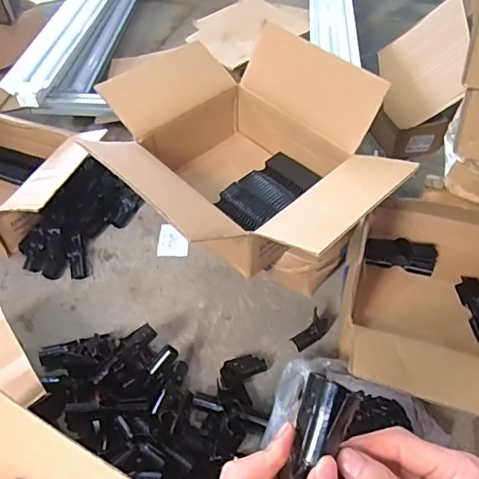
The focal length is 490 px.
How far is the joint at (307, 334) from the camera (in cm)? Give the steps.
Opposite edges: (325, 317), (298, 352)
Physical size ≈ 8.3 cm
Apparent size = √((325 − 298)² + (352 − 317)²) = 44 px
Depth = focal length × physical size / apparent size = 490 × 8.3 / 44 = 92.4 cm
